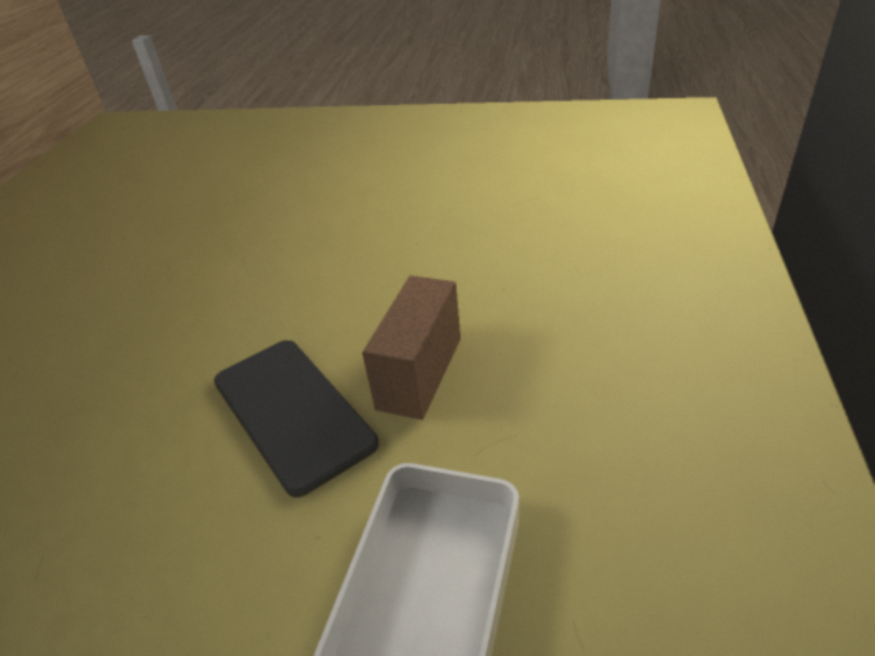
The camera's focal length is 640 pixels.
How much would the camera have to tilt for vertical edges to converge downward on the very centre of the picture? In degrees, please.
49°.
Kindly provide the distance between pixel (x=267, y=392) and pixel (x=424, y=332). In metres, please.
0.137 m.
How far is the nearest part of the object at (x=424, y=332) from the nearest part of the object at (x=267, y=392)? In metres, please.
0.013 m.
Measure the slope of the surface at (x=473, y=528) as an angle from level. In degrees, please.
0°.
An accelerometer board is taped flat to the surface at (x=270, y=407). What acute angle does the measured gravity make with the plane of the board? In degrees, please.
90°.
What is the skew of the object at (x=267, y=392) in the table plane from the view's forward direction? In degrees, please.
32°.
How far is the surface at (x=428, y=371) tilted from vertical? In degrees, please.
0°.
